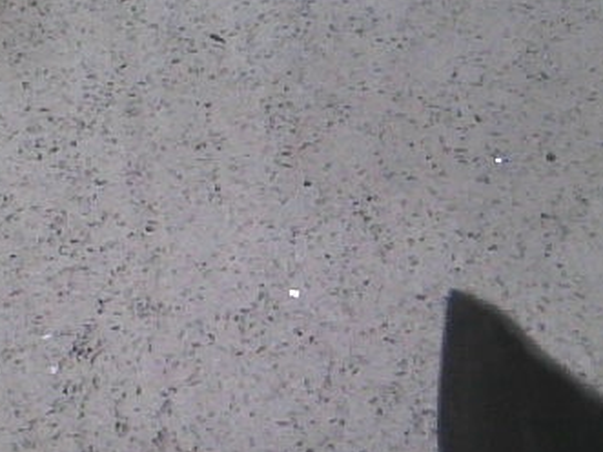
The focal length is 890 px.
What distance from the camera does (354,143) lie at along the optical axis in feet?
1.03

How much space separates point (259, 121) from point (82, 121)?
0.06 metres

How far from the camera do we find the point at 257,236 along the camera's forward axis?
0.953 feet

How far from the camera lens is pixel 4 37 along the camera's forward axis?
33.0cm

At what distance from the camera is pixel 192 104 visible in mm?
318

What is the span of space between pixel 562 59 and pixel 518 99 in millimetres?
27

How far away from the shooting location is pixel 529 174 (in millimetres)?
311

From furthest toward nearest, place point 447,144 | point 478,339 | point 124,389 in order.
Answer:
point 447,144 > point 124,389 > point 478,339

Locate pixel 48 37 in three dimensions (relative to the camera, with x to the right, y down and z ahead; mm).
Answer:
(-96, -72, 331)

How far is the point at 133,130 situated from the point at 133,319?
7.3cm

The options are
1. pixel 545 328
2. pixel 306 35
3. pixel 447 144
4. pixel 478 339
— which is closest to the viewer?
pixel 478 339

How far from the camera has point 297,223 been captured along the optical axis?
0.966 ft

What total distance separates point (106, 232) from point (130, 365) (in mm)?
47

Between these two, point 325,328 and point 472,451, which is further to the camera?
point 325,328

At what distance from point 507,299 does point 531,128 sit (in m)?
0.07

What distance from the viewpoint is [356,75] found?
1.081ft

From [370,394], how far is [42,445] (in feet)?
0.31

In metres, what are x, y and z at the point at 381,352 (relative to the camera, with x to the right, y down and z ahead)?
(0.023, 0.037, 0.273)

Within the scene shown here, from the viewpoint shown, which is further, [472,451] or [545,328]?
[545,328]

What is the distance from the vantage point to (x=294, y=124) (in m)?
0.32

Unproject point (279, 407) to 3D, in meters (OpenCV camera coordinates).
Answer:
(-0.007, 0.051, 0.261)

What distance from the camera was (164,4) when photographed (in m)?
0.34

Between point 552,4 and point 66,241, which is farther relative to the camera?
point 552,4
